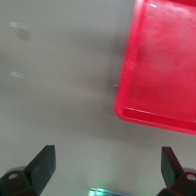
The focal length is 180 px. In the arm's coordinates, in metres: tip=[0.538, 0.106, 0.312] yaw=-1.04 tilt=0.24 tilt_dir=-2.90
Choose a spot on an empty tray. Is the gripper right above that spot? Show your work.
Empty tray: pixel (185, 60)
Spot straight below the gripper: (124, 69)
Error right in the picture ~ 0.151 m
Error up in the picture ~ 0.014 m
Picture right, in the arm's axes = (cos(yaw), sin(yaw)) = (cos(-1.04), sin(-1.04)) = (0.506, -0.862)
Picture up, in the arm's axes = (-sin(yaw), cos(yaw)) = (0.862, 0.506)
Move = error right * picture right + error up * picture up = 0.151 * (0.506, -0.862) + 0.014 * (0.862, 0.506) = (0.088, -0.123) m
New position = tip + move = (0.538, 0.106) + (0.088, -0.123) = (0.626, -0.017) m
Distance to move = sqrt(0.088**2 + (-0.123)**2) = 0.151 m
Lined up (within 0.02 m)? 0.151 >= 0.02, so no
